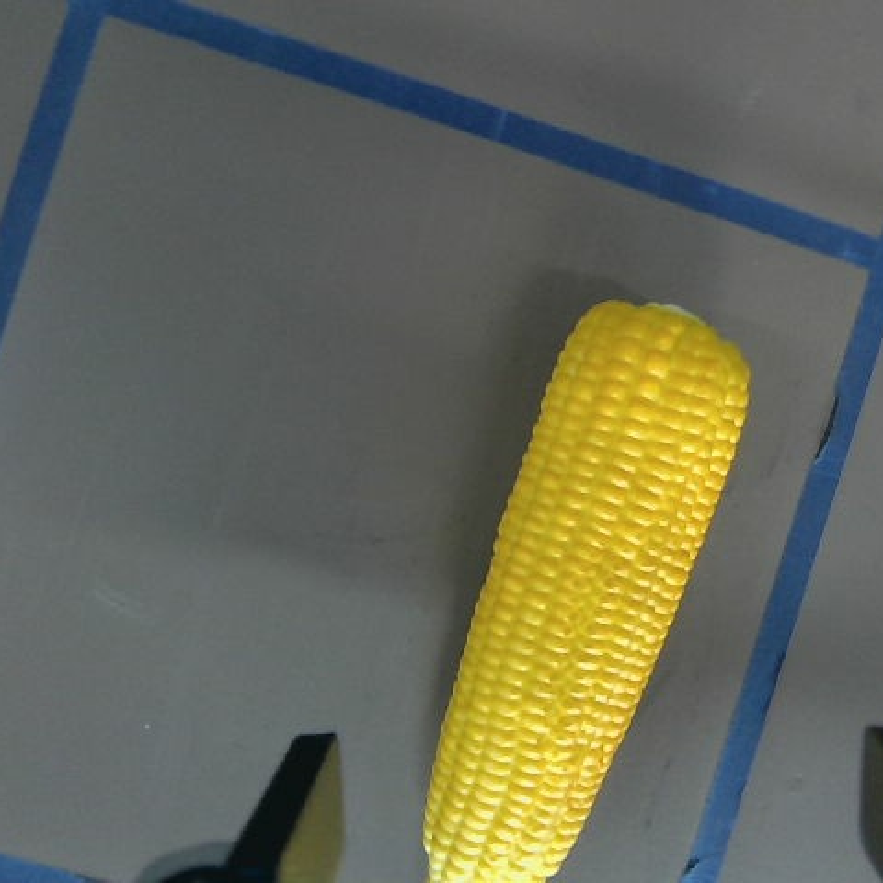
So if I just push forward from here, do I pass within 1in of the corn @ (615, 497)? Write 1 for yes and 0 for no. 0
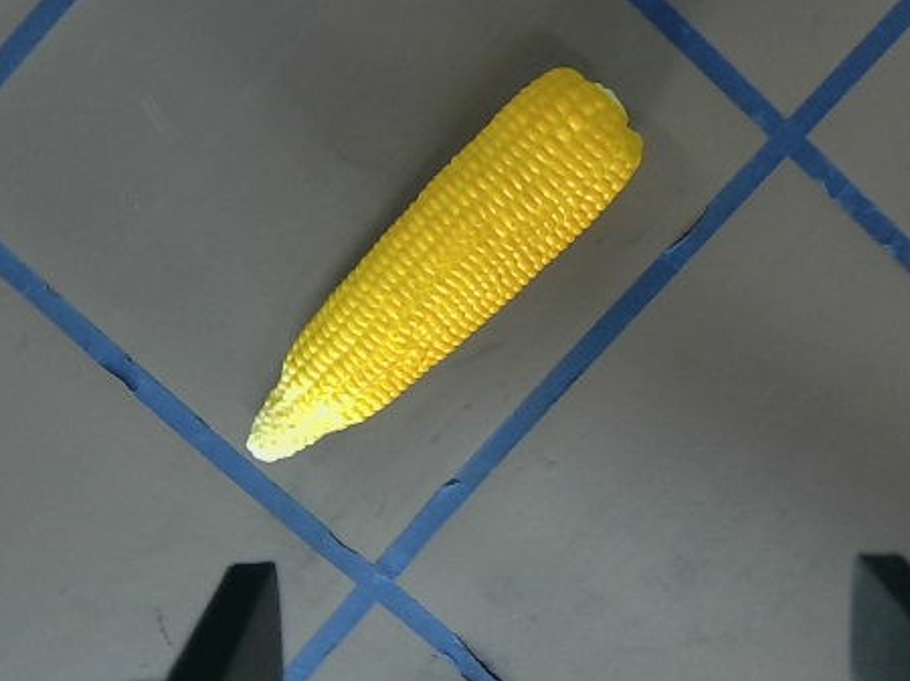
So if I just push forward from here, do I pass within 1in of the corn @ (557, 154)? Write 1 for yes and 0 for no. 0
